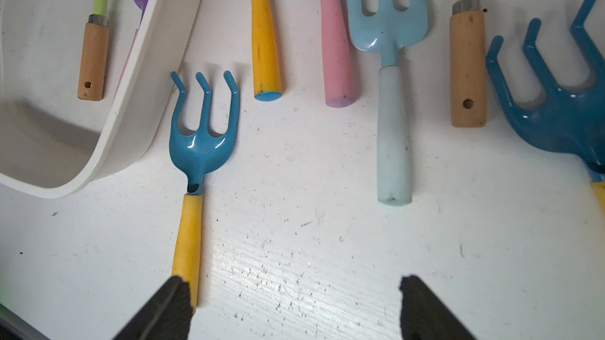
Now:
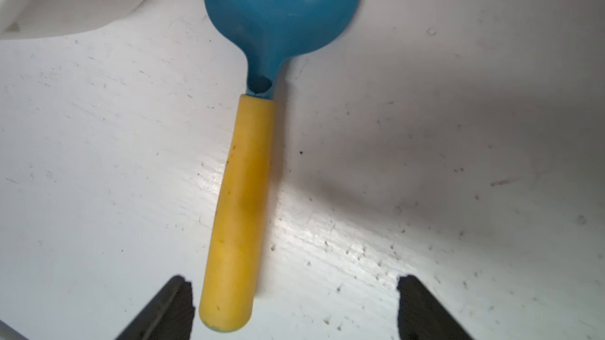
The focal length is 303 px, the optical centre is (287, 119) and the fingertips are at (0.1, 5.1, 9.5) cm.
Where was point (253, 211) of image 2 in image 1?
[192, 251]
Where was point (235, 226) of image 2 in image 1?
[182, 260]
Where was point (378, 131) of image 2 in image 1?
[250, 205]
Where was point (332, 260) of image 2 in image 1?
[235, 278]
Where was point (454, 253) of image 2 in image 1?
[290, 265]
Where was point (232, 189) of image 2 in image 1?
[180, 241]
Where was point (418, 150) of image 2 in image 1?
[268, 213]
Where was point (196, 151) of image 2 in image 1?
[169, 225]
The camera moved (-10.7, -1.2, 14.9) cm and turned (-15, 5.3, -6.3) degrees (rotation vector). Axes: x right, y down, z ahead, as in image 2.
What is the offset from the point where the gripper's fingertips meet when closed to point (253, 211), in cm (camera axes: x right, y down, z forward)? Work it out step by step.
In image 1: (192, 251)
Lens distortion: small
Corrected for the turn = (192, 251) rotated by (15, -5.3, 6.3) degrees = (159, 155)
Parallax in x = 159 - 253 = -94 px
Pixels from centre = 159 - 287 = -128 px
Depth = (focal length * move right - pixels from centre * move ahead) / parallax = (303 * (-10.7) - (-128) * 14.9) / (-94) = (-3242.1 - (-1907.2)) / (-94) = -1334.9 / (-94) = 14.2 cm
Right of the camera ≈ -1.6 cm
Down from the camera ≈ 4.0 cm
From the fingertips = (right, down, depth) - fingertips = (-1.6, 4.0, 14.2) - (0.1, 5.1, 9.5) = (-1.7, -1.1, 4.7) cm
Between the fingers? no
